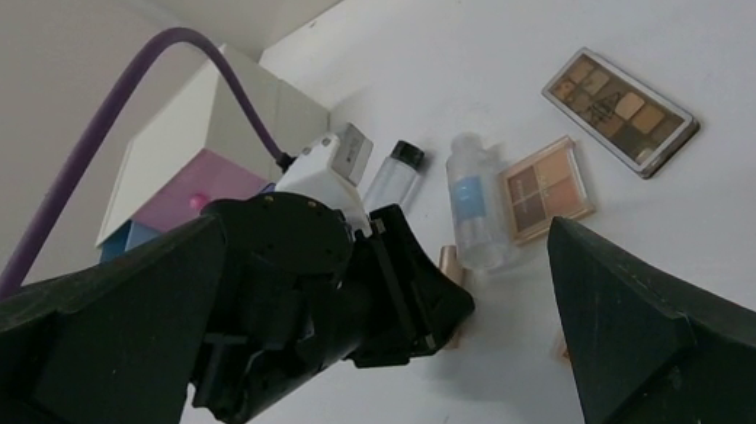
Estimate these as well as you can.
the bottle at (481, 235) L/R ... right
